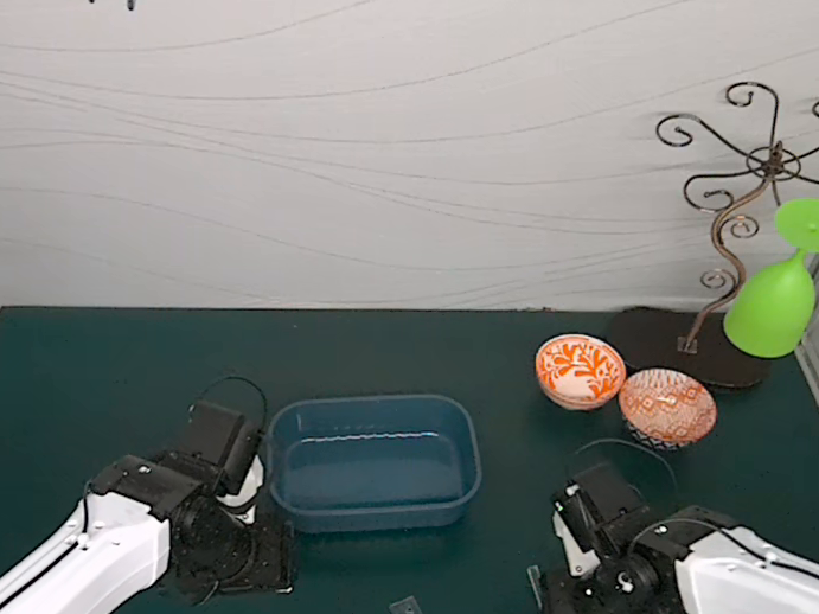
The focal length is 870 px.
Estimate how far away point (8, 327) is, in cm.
124.0
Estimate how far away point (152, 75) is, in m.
0.99
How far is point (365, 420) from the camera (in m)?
1.07
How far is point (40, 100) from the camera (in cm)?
100.3
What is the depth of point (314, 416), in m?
1.05
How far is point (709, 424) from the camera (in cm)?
105.4
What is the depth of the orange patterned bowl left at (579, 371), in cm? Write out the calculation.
Real span ~ 11.6 cm
Edge pixels: (533, 371), (625, 371)
Span in pixels = 625 - 533 = 92 px
Depth = focal length * real span / span in pixels = 870 * 11.6 / 92 = 109.7 cm
